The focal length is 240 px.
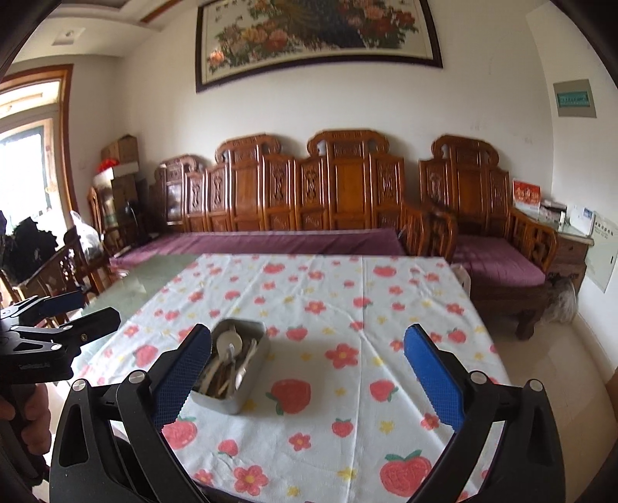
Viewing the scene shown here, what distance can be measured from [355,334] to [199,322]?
410 mm

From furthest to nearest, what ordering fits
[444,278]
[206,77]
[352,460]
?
[206,77] > [444,278] > [352,460]

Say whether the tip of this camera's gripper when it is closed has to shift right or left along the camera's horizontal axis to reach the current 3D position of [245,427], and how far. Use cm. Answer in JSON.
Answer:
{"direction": "left", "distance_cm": 10.6}

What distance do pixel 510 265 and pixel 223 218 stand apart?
1837 mm

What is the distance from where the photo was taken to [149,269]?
92.4cm

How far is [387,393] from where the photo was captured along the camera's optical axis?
14.39 inches

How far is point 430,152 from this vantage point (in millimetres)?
1287

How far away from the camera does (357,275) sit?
2.477ft

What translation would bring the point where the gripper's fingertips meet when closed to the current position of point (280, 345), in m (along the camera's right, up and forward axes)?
(-0.060, -0.151, 0.375)

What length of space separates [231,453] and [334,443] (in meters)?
0.17

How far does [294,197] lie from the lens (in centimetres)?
151.6

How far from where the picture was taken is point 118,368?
406mm

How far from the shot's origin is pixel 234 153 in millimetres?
1526

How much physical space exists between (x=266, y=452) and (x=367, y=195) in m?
1.40

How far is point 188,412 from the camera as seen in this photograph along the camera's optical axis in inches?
13.28

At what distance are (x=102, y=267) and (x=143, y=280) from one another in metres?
1.22

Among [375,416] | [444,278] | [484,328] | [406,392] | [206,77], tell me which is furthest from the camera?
[206,77]

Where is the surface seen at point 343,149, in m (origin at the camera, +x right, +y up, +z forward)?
(0.224, 0.702, 1.375)

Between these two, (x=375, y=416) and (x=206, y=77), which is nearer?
(x=375, y=416)

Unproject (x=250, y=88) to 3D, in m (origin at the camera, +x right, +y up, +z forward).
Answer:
(-0.408, 1.227, 1.338)

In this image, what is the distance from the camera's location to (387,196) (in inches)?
54.41

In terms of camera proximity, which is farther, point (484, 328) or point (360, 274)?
point (360, 274)

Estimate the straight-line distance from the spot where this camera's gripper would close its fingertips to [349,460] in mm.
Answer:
297

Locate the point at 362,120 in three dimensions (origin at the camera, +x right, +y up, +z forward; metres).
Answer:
(0.354, 0.903, 1.307)

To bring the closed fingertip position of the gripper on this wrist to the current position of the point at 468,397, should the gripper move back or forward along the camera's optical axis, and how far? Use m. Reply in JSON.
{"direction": "back", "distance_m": 0.069}

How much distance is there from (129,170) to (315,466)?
2368 mm

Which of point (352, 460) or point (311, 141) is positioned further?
point (311, 141)
